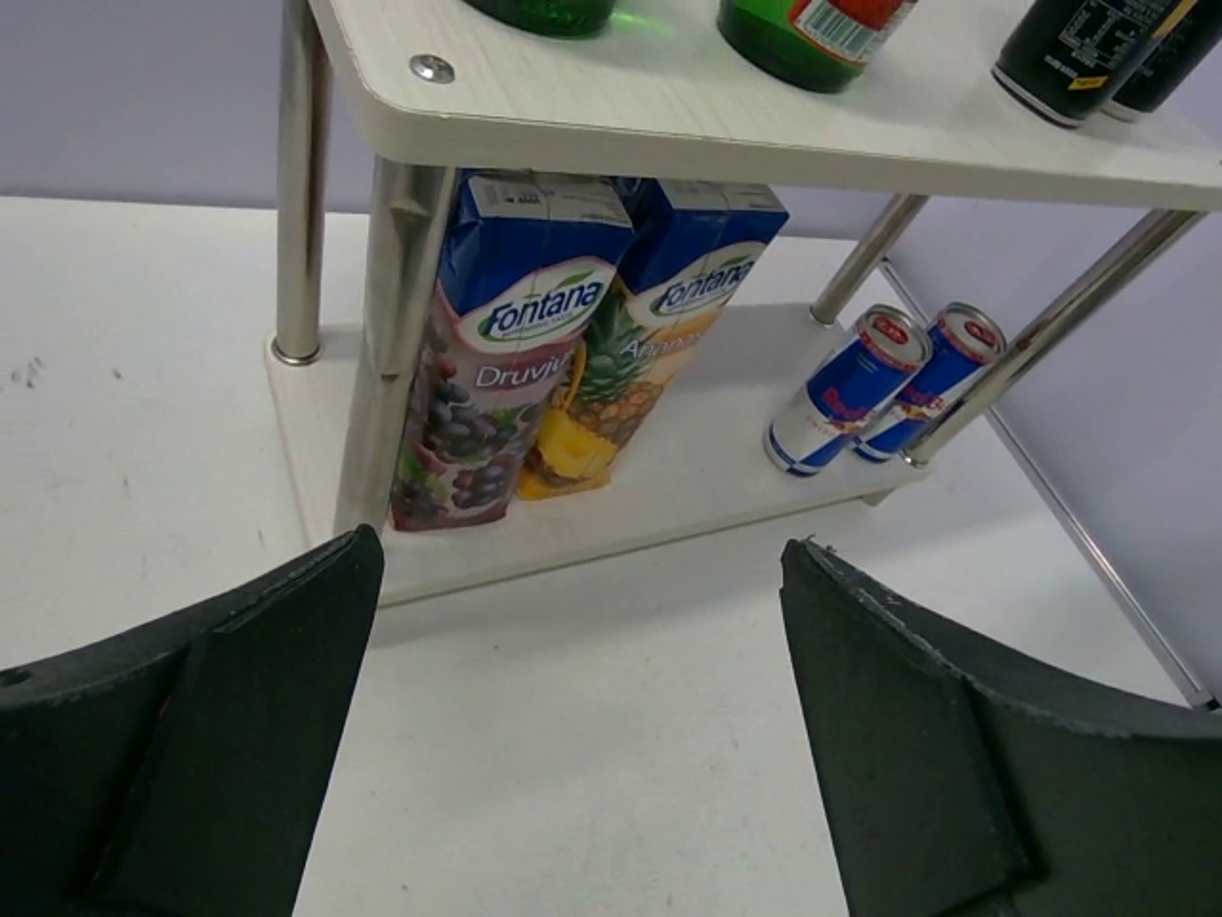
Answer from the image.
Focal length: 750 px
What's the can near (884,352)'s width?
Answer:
4.7 cm
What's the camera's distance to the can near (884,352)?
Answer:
47.1 cm
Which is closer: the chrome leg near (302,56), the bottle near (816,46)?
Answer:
The bottle
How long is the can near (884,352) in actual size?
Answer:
13.9 cm
